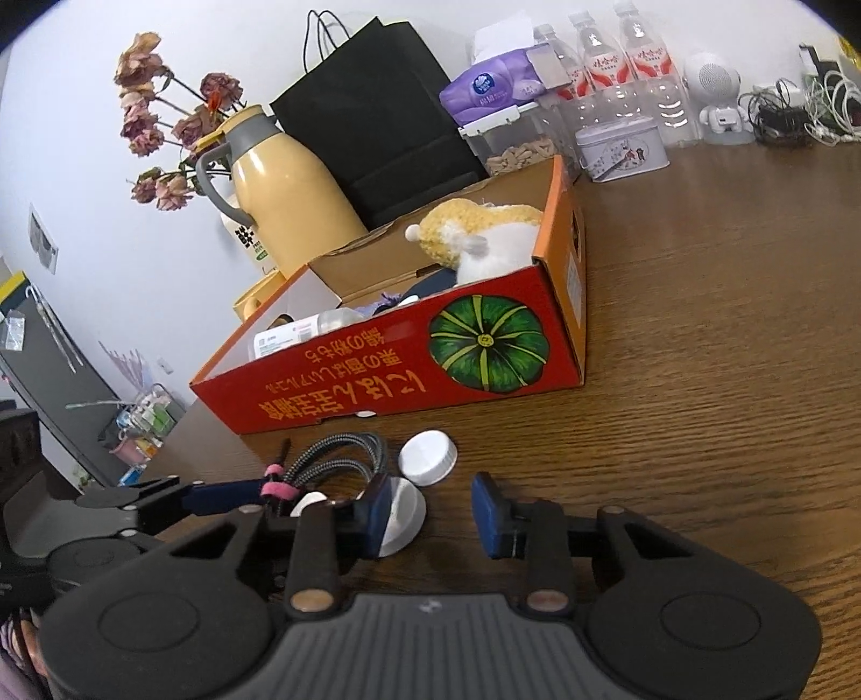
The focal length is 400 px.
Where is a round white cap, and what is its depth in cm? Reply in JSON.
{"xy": [429, 455], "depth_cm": 19.3}
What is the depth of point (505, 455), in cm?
18.2
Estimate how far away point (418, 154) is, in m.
0.482
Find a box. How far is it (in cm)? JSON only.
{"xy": [408, 358], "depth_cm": 20.6}
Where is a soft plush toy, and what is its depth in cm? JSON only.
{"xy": [485, 242], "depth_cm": 21.0}
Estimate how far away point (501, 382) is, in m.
0.200
